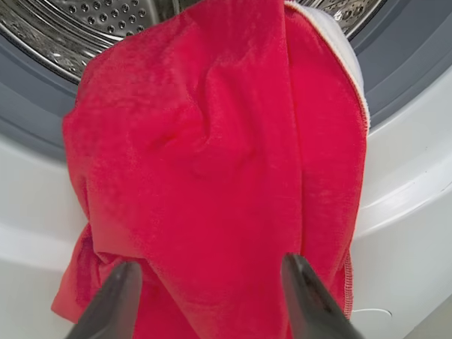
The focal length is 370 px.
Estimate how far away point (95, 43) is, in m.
0.481
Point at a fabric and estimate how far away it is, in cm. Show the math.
Location: (217, 121)
Edge pixels: (69, 172), (358, 199)
Span in pixels = sqrt((358 - 69)**2 + (199 - 172)**2) = 290 px
True span ~ 15.2 cm
Distance = focal length * true span / span in pixels = 370 * 15.2 / 290 = 19.4 cm
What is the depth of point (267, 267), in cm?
20.3
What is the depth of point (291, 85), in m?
0.189
